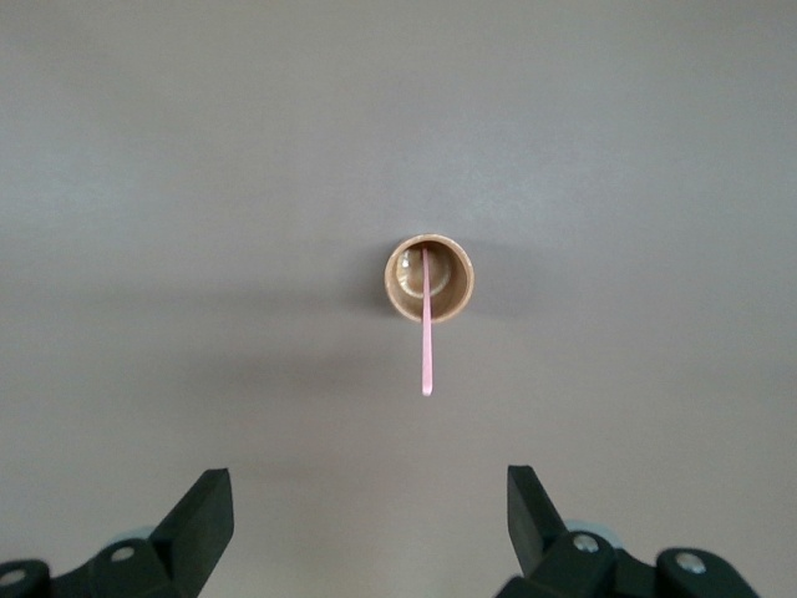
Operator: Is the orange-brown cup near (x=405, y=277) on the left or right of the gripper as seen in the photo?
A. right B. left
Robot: A
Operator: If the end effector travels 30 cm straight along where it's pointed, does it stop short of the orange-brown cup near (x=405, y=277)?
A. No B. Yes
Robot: B
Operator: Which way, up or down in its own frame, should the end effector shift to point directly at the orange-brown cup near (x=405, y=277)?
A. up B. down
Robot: A
